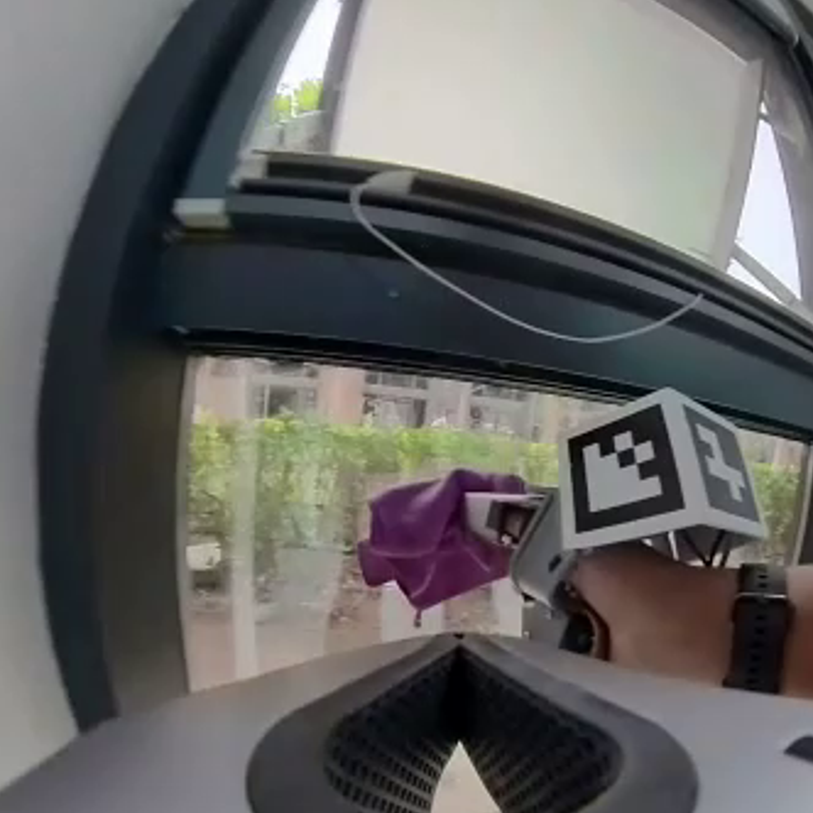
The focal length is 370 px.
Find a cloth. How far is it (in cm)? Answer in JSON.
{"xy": [419, 542], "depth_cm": 29.6}
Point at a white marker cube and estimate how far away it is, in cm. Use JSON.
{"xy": [659, 464], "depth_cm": 14.7}
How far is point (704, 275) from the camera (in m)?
0.280
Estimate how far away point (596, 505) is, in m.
0.158
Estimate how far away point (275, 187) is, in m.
0.187
